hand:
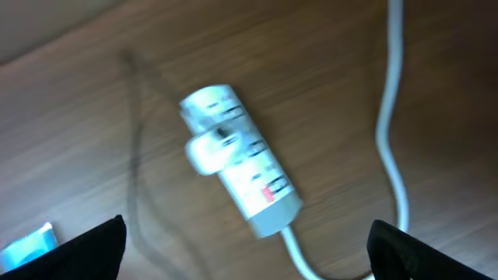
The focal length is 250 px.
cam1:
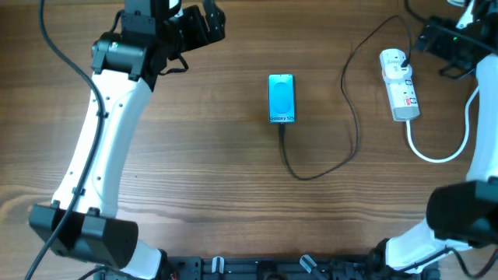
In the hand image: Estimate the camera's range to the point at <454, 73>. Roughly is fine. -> about 34 centimeters
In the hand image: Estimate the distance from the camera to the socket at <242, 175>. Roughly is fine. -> about 31 centimeters
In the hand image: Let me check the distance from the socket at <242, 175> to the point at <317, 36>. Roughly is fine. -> about 22 centimeters
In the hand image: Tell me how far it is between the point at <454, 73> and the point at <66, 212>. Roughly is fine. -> about 56 centimeters
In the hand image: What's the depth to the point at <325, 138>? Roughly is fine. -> about 34 centimeters
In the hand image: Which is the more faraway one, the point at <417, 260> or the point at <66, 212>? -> the point at <66, 212>
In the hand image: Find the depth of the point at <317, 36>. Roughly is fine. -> about 35 centimeters
